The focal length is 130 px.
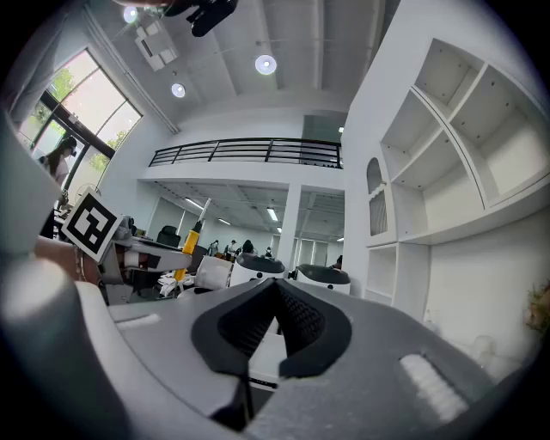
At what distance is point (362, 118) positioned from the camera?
4.118 feet

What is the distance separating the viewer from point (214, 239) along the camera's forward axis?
6.52 metres

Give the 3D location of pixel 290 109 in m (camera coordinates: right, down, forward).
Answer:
(0.397, -2.933, 2.945)

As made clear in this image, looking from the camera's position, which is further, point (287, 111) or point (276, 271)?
point (287, 111)

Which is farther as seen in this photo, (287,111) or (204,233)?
(204,233)

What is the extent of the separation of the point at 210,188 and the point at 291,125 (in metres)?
2.80

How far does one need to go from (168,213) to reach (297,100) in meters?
6.36

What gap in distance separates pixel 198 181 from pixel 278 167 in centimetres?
191.2

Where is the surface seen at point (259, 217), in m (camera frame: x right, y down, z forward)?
(-0.613, 0.041, 5.077)

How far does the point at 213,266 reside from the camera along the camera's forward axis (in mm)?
1608

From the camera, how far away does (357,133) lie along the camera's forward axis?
1.48 m

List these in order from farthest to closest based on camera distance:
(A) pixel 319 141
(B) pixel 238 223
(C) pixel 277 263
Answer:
(B) pixel 238 223 → (A) pixel 319 141 → (C) pixel 277 263

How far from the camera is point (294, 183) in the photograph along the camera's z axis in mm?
2150

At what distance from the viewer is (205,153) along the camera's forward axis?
2.93 meters

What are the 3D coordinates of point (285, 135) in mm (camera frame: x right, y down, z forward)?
(255, -2034, 2925)

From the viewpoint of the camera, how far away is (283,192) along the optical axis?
9.779ft

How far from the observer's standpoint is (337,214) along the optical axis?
3.46m

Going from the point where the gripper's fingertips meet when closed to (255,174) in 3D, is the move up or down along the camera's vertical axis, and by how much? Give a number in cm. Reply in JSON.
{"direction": "up", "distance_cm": 82.1}

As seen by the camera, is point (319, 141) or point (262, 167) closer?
point (262, 167)

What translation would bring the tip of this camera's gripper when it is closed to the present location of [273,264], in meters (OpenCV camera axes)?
(-0.010, 0.397, 1.080)

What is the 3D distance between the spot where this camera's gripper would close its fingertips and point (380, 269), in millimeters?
894

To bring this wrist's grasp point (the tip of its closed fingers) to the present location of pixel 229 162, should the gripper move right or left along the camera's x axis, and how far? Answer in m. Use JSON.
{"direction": "left", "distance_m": 0.945}

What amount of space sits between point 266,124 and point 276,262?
3483 millimetres

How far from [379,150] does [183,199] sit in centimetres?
623.8

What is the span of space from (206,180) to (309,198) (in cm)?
228.1

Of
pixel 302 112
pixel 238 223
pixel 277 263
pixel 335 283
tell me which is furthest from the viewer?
pixel 238 223

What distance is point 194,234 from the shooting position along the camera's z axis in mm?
208
